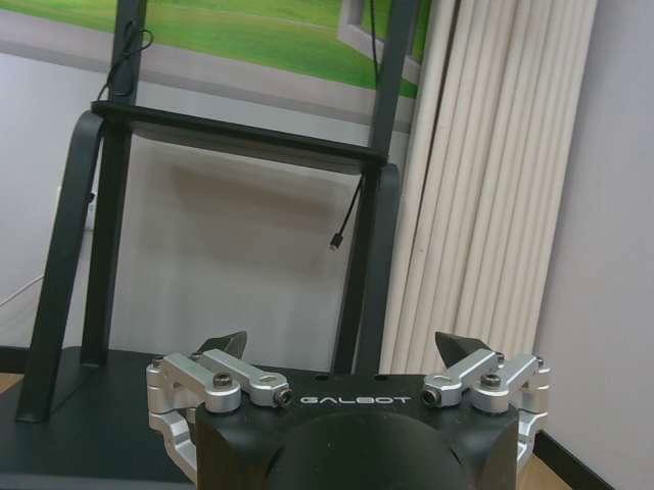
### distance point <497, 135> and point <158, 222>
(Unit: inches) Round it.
31 inches

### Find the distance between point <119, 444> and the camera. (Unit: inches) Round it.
24 inches

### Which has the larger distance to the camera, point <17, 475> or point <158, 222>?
point <158, 222>

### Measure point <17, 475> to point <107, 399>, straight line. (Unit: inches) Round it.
8 inches

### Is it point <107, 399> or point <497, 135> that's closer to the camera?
point <107, 399>

